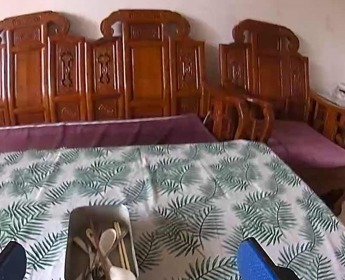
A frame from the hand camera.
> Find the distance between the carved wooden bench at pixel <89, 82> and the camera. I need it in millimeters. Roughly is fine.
1428 mm
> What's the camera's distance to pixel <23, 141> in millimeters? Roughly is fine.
1153 mm
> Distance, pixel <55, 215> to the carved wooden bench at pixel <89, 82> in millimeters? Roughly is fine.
1033 mm
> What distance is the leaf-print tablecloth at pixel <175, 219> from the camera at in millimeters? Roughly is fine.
580 mm
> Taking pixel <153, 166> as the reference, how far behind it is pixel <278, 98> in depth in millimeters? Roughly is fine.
862 mm
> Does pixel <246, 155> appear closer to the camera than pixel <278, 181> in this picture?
nope
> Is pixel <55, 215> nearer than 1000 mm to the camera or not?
yep
